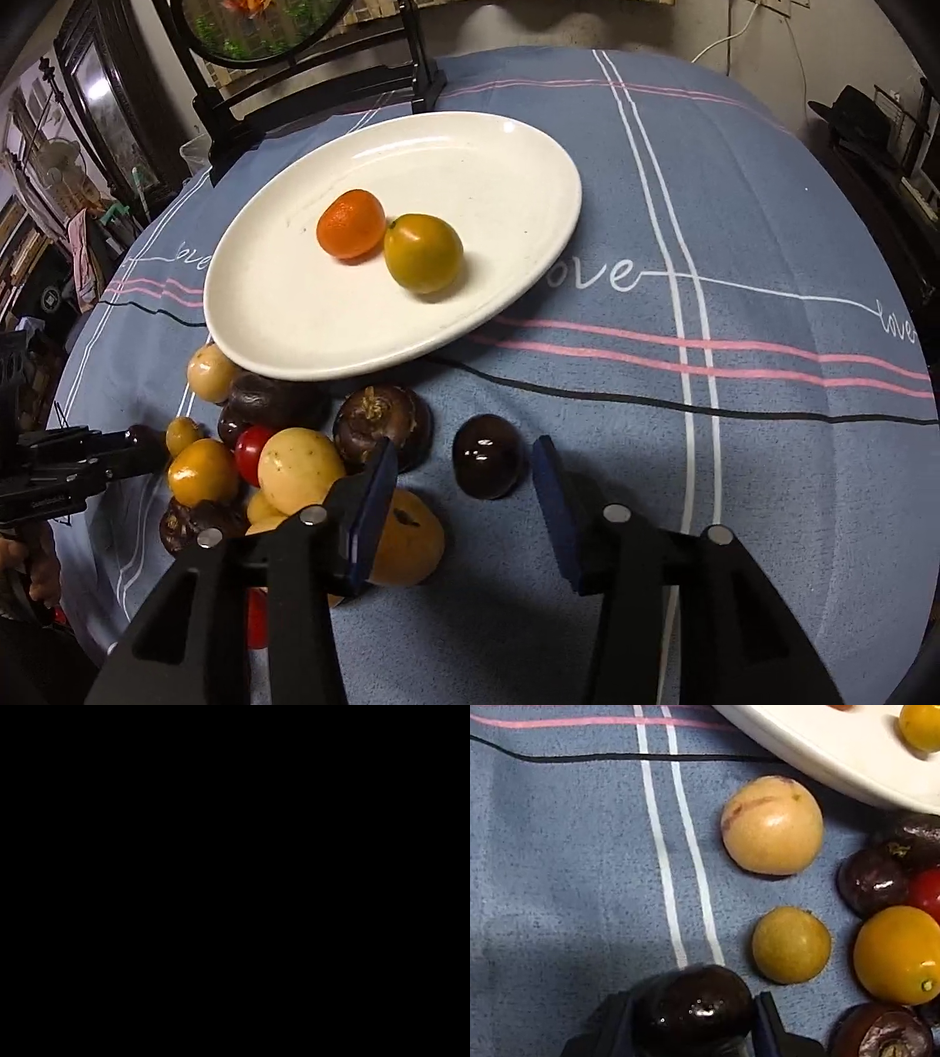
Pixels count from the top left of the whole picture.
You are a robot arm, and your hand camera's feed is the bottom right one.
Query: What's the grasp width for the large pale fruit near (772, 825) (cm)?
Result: 4.0
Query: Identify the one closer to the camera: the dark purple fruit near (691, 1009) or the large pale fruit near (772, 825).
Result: dark purple fruit
